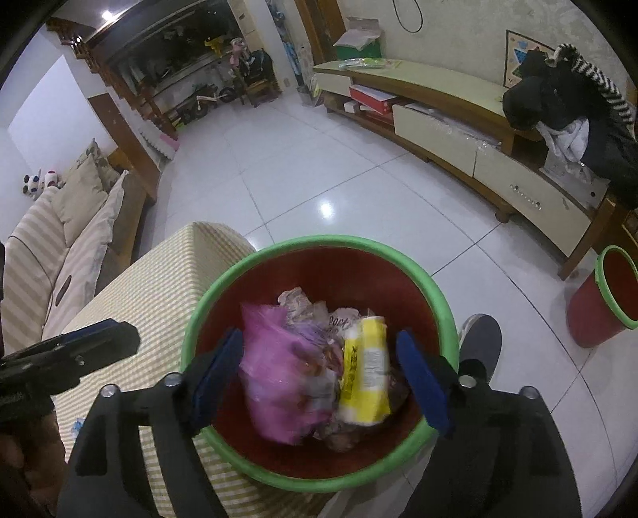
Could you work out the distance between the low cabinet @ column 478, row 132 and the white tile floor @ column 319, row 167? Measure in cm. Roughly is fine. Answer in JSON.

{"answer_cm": 80}

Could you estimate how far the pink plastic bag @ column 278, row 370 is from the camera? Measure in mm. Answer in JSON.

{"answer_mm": 198}

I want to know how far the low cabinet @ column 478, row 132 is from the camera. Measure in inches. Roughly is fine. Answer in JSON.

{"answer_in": 25}

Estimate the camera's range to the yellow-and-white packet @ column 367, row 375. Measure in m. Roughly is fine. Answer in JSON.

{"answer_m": 0.20}

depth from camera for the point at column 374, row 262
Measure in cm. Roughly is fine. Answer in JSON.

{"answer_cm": 24}

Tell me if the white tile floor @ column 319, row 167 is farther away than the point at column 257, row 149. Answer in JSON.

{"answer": false}

